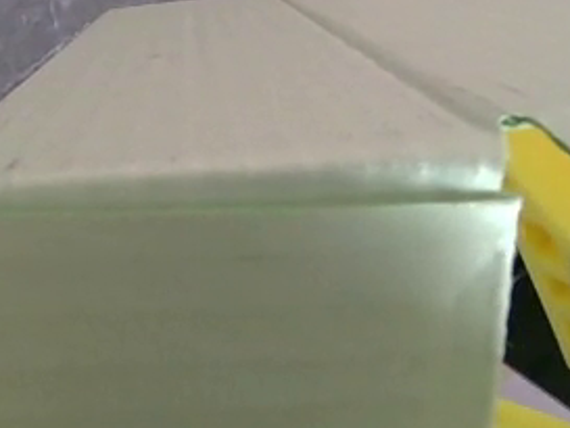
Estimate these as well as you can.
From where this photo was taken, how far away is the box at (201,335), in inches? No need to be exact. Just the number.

2

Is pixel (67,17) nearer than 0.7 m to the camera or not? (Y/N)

Y

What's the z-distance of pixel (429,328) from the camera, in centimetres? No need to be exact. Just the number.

6

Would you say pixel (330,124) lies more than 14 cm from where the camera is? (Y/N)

N

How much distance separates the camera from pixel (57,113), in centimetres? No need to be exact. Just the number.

7

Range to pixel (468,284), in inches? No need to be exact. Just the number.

2

